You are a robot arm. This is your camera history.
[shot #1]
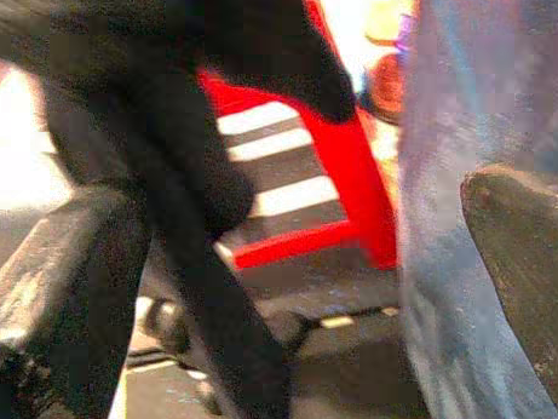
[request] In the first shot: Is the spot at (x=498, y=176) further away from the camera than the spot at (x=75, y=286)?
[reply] yes
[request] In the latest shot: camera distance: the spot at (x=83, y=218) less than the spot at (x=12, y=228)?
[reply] yes
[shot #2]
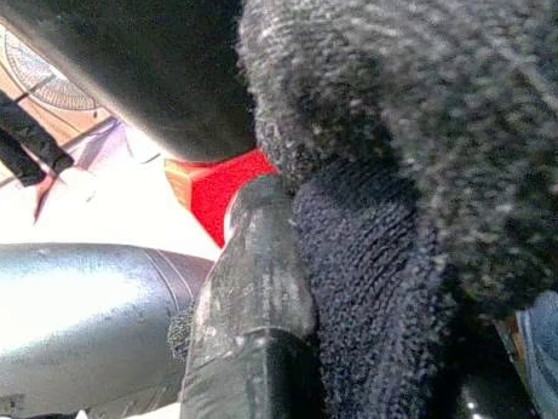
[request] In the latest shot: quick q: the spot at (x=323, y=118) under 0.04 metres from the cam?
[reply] no
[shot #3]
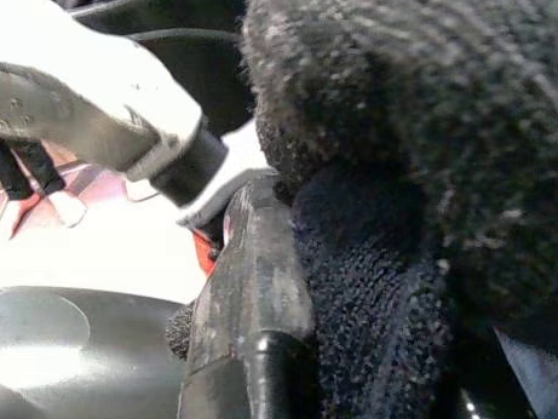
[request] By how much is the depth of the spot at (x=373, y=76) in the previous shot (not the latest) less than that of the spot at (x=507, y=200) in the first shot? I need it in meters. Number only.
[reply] 0.031
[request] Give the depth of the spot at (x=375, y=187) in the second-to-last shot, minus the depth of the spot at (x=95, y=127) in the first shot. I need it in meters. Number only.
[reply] -0.042
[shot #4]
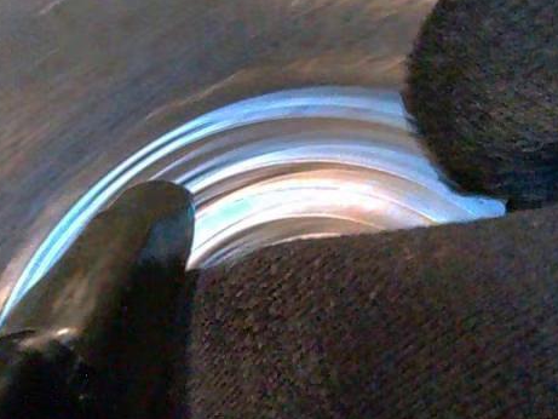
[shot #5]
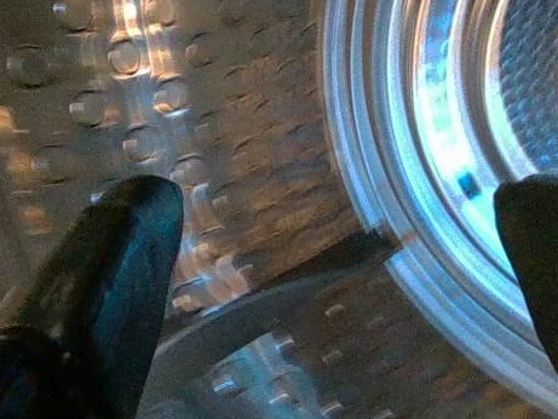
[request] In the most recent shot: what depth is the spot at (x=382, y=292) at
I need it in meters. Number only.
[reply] 0.475
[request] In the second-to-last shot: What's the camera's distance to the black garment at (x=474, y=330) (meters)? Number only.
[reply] 0.059
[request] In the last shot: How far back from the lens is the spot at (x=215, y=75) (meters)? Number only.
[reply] 0.391
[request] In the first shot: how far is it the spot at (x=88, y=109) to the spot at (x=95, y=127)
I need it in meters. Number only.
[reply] 0.005
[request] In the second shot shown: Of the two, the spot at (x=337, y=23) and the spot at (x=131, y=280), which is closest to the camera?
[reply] spot at (x=337, y=23)
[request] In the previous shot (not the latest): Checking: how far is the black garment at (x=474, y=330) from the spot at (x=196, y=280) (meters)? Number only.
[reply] 0.041
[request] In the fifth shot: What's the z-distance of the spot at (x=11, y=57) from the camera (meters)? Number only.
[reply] 0.252
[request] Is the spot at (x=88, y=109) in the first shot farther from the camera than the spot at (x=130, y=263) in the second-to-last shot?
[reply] yes
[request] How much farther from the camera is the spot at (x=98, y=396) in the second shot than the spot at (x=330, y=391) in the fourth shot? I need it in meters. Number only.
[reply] 0.180
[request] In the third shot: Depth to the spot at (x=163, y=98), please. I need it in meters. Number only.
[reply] 0.238
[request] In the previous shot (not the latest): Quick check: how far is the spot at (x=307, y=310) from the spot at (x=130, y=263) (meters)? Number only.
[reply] 0.026
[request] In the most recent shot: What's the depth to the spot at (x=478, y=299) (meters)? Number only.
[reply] 0.475
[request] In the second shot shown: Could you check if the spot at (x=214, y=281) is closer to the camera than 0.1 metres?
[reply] yes
